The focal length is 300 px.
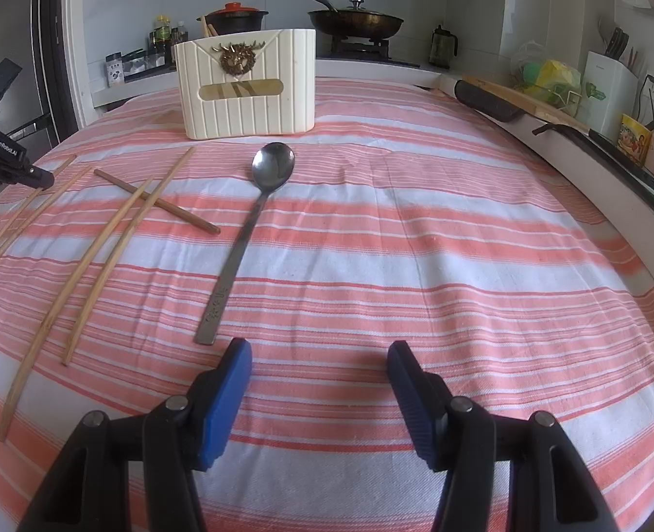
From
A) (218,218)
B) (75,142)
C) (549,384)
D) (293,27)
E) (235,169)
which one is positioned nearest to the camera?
(549,384)

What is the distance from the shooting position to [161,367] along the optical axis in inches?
4.39

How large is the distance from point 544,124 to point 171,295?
0.493 m

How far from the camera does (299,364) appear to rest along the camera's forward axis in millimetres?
120

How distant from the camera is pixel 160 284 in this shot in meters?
0.147

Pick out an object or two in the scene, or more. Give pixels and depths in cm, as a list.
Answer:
- pot (236,15): 68.7 cm
- holder (247,81): 27.4 cm
- pan (355,20): 68.6 cm

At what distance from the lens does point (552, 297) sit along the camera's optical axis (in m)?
0.153

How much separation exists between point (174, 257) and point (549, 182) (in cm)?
40.8

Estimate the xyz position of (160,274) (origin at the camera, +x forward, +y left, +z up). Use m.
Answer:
(0.152, 0.096, -0.005)

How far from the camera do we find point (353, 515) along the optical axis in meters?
0.074

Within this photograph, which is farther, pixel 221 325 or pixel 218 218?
pixel 218 218

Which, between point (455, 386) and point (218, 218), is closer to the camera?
point (455, 386)

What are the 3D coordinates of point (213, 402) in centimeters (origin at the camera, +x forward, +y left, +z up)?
(7.3, 3.2, -3.8)

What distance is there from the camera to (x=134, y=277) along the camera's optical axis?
149 mm

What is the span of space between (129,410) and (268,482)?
6.5 cm

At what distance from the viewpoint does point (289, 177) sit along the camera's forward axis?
0.238 metres

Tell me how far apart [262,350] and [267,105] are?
0.914 ft

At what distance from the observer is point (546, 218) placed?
0.726ft
